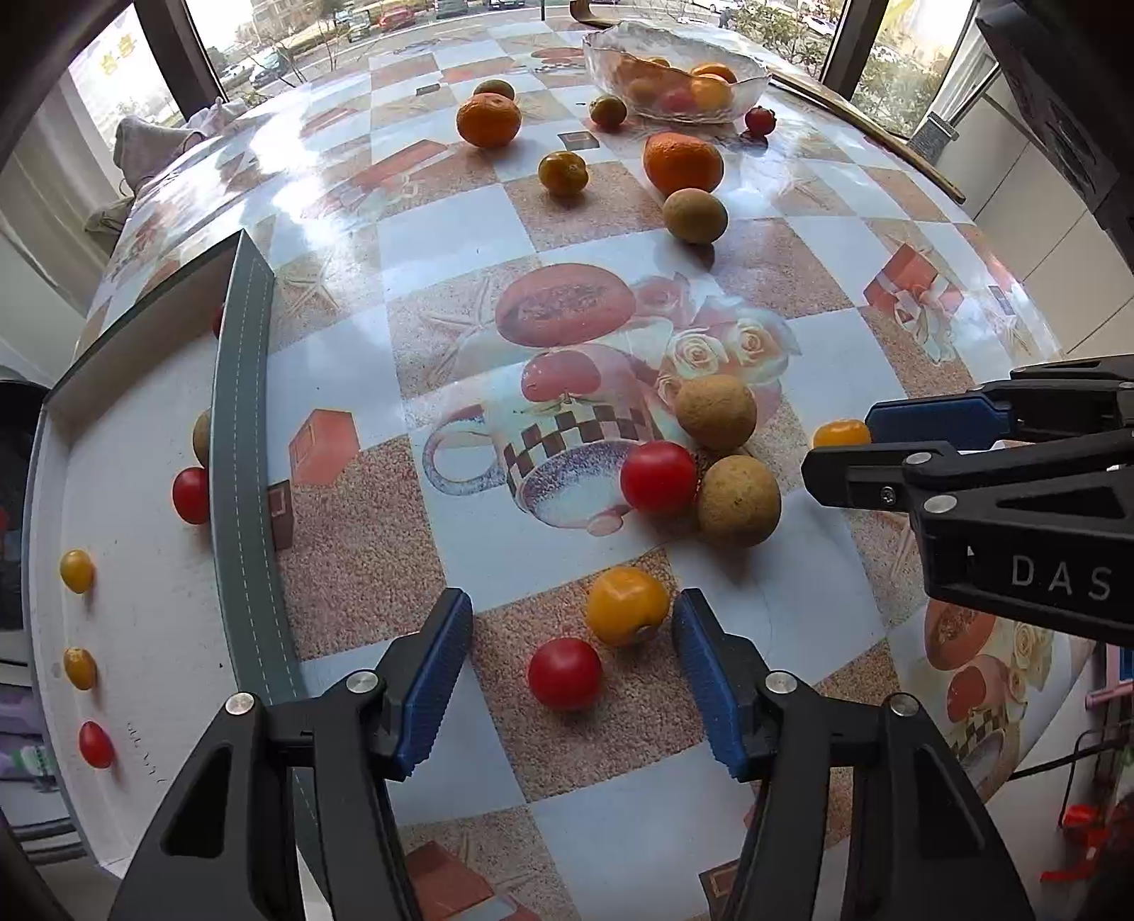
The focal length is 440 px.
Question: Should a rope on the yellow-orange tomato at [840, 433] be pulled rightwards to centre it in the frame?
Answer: No

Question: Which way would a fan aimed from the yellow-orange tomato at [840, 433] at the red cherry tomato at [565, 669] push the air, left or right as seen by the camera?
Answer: Left

